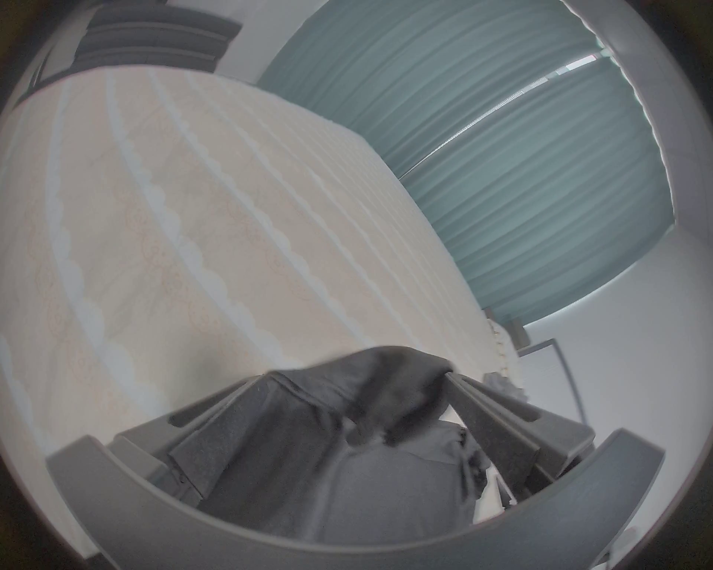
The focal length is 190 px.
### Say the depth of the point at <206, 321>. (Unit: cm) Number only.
9.9

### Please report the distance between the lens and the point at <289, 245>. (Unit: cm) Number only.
17.8

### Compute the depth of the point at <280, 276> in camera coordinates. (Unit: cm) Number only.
15.5

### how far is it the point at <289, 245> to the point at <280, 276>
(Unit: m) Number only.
0.038

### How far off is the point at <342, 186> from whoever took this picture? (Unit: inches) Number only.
13.4

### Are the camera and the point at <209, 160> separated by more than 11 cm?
Yes

